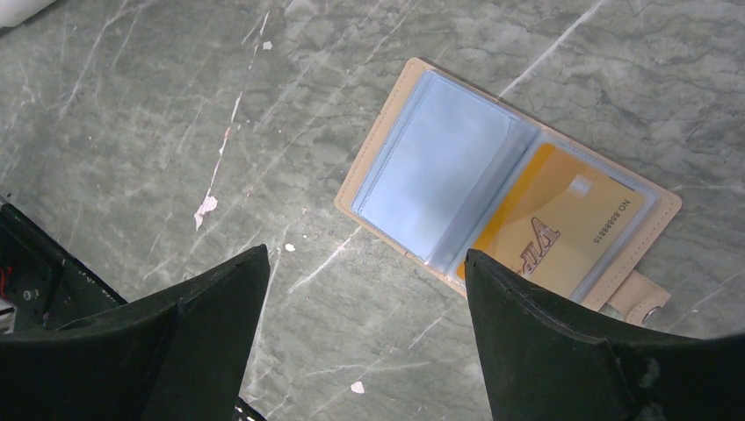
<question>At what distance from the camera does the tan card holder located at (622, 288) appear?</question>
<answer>7.7 inches</answer>
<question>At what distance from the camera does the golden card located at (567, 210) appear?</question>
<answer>7.6 inches</answer>
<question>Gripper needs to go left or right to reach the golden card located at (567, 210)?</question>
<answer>right</answer>
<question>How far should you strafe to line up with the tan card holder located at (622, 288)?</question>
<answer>5.2 inches to the right</answer>
